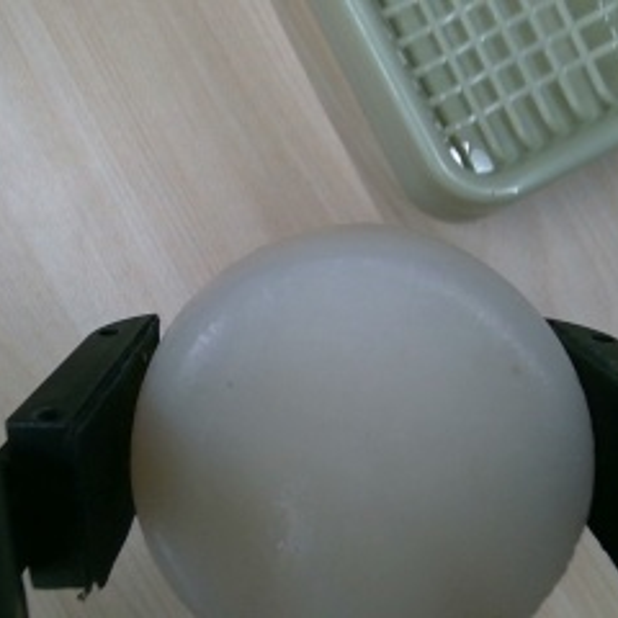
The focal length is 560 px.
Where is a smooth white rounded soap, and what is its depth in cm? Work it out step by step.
Pixel: (364, 444)
Edges: (137, 422), (588, 422)
Size in the image = 588 − 137 = 451 px
Real size ≈ 6.1 cm
Depth = focal length × real size / size in the image = 560 × 6.1 / 451 = 7.6 cm
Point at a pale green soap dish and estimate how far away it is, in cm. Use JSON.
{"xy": [505, 86], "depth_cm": 16.6}
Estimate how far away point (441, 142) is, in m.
0.150
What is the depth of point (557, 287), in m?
0.183
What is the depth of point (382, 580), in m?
0.072
